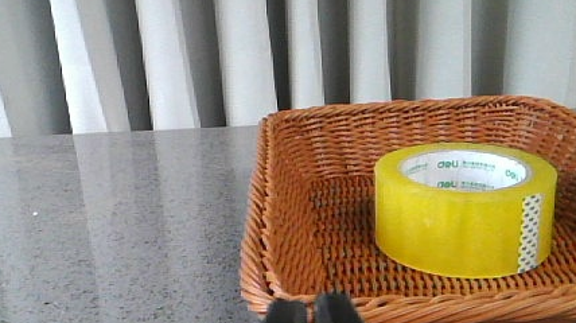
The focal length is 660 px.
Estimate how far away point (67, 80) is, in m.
0.77
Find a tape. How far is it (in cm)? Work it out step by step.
Location: (463, 209)
Edge pixels: (376, 203), (552, 216)
Apparent size = sqrt((552 - 376)^2 + (216 - 203)^2) = 176 px
Real size ≈ 10.6 cm
Distance from the camera = focal length * real size / apparent size = 660 * 10.6 / 176 = 39.8 cm
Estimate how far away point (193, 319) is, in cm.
38.0
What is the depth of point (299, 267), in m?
0.36
